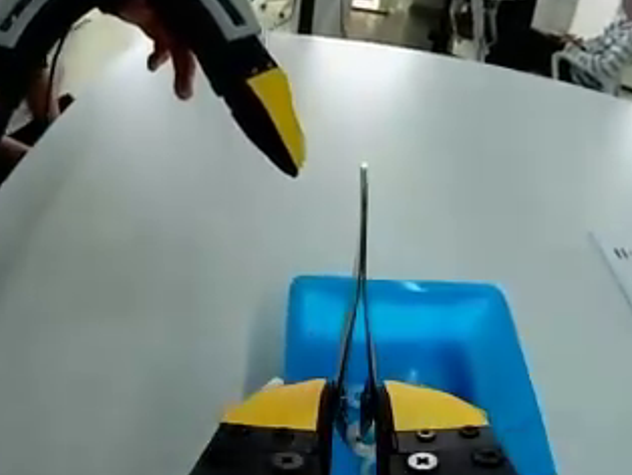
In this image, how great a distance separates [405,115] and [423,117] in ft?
0.08

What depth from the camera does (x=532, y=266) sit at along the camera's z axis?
320mm

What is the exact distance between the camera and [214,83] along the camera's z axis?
0.19 meters

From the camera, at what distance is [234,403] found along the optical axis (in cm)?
22.0

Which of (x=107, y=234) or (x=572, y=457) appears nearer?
(x=572, y=457)

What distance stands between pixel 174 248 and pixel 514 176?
0.35 meters

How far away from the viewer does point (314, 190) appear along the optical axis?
362 mm

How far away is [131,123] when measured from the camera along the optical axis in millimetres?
410

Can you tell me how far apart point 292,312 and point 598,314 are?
25.0 cm

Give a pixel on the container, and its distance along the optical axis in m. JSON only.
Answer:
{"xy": [457, 373], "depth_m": 0.242}

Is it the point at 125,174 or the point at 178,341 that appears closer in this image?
the point at 178,341

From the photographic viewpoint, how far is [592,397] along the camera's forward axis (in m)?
0.23

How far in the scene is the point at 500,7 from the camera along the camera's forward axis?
6.199 feet

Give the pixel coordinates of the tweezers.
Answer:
(361, 274)

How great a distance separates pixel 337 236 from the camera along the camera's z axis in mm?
325

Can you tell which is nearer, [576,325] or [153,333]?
[153,333]

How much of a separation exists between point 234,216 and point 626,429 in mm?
331

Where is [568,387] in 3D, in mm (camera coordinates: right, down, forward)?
(166, 107, 237)

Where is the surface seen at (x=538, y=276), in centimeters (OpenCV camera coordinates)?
(18.0, 3.6, 31.2)
